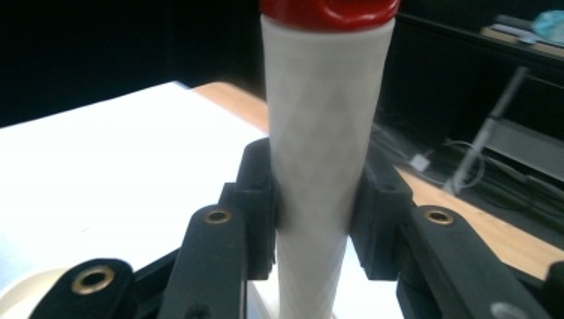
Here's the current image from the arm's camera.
camera distance the surface at (546,81) minus the brush at (322,149) (m): 1.153
the surface at (530,8) to the brush at (322,149) straight line (m): 1.587
measured depth of the surface at (160,214) (m): 0.286
estimated depth of the surface at (69,160) (m): 0.325
farther object (the surface at (530,8) | the surface at (244,126)): surface at (530,8)
range to the surface at (276,102) (m): 0.070
